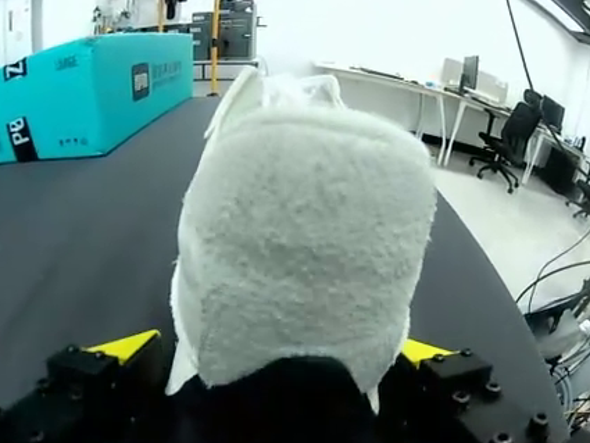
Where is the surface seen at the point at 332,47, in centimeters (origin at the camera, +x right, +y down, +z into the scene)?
(42.3, -178.3, 262.0)

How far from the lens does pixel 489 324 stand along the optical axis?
15.6 cm

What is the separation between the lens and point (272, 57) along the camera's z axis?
266.8cm

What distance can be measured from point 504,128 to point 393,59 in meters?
1.369

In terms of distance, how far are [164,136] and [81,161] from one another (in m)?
0.124

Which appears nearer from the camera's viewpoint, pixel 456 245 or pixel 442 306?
pixel 442 306

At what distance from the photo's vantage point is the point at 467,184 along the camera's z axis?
7.851 ft

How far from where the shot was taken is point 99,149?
0.300 metres

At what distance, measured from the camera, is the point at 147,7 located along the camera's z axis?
6.539 feet

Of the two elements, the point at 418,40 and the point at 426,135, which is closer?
the point at 418,40

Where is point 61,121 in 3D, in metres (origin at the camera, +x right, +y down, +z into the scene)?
(-0.293, -0.134, 0.270)

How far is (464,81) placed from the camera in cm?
248.0

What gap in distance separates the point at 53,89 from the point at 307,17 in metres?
2.920

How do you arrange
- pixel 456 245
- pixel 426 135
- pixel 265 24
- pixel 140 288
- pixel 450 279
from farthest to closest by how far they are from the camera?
pixel 426 135 → pixel 265 24 → pixel 456 245 → pixel 450 279 → pixel 140 288

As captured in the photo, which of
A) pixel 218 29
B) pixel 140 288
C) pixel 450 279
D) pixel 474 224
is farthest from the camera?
pixel 218 29

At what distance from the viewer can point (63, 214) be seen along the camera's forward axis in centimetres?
20.0

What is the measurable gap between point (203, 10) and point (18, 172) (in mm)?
2768

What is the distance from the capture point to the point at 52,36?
6.254 ft

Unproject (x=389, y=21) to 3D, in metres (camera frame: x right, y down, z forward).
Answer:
(1.042, -2.095, 2.435)

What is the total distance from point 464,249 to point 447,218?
4.8 cm

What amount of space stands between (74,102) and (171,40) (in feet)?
0.894

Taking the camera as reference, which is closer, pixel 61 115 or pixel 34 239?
pixel 34 239

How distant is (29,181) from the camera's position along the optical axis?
24.6cm
